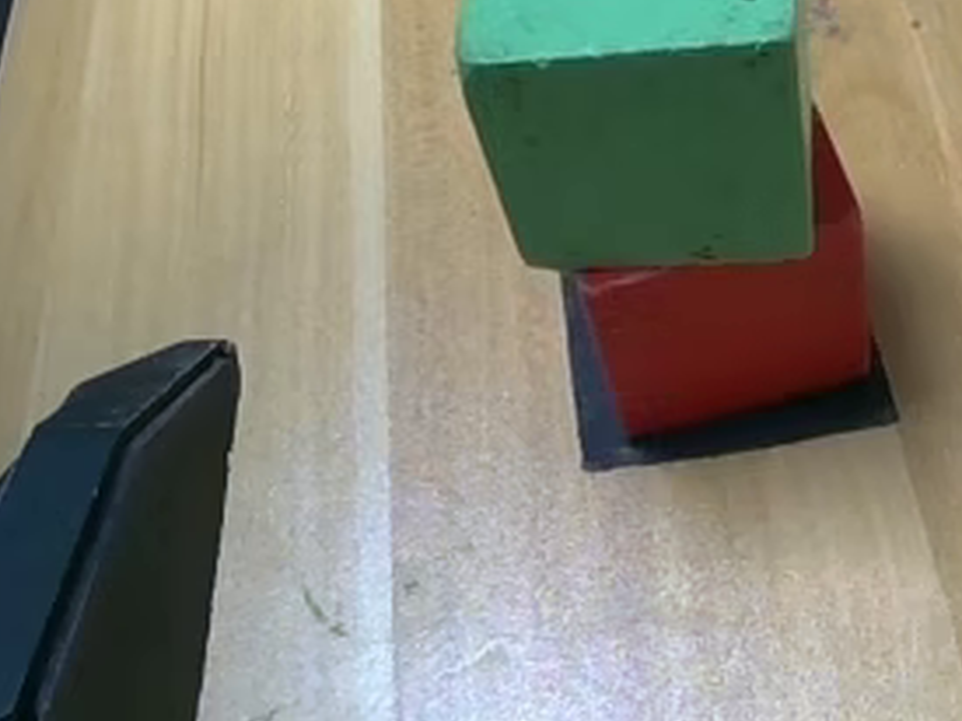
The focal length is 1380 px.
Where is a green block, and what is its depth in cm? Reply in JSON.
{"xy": [631, 71], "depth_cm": 16.5}
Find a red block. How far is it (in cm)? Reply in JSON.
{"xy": [701, 344], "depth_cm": 20.6}
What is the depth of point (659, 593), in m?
0.21
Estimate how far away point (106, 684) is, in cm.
9.3
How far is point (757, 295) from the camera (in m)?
0.20
